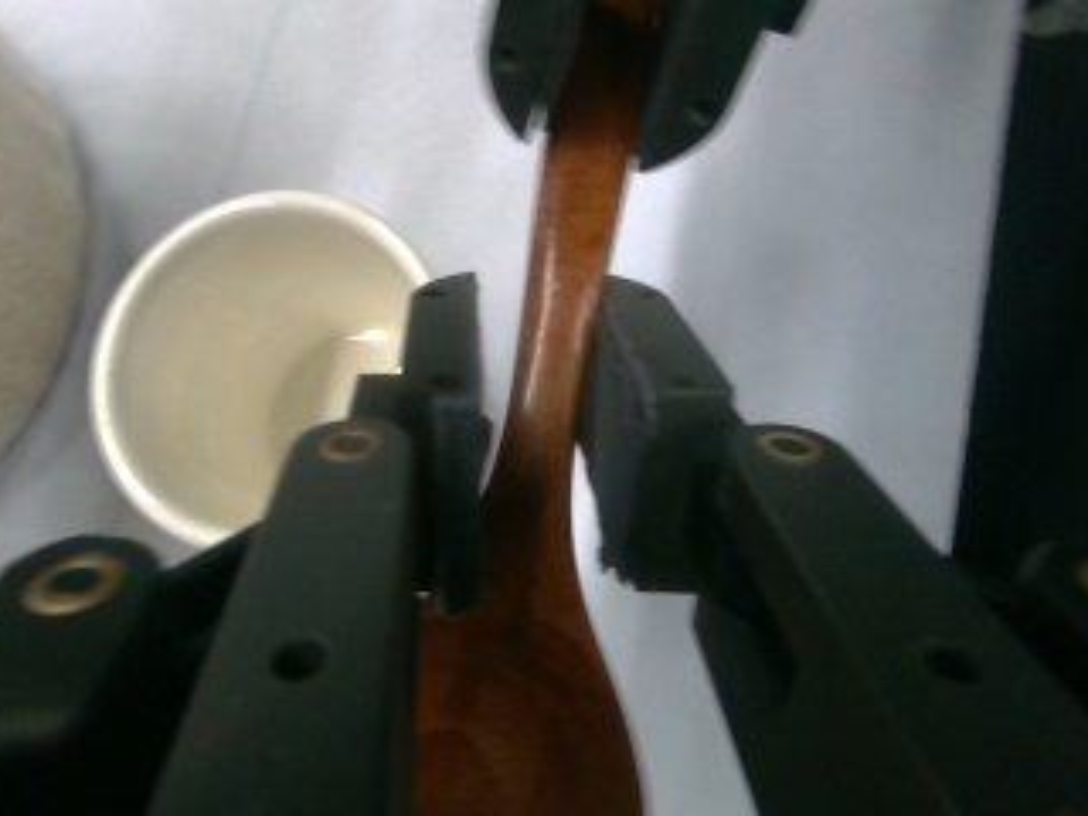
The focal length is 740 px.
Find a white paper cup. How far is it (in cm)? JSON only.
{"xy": [260, 304], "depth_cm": 15.7}
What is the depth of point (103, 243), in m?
0.21
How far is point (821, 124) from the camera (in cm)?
19.3
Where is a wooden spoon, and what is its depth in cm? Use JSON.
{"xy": [525, 753], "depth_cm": 9.3}
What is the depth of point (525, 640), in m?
0.10
